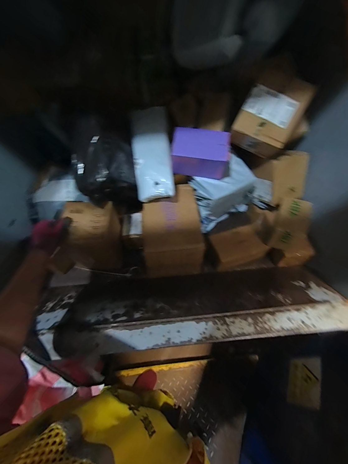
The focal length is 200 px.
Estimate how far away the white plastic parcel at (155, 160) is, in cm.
65.6
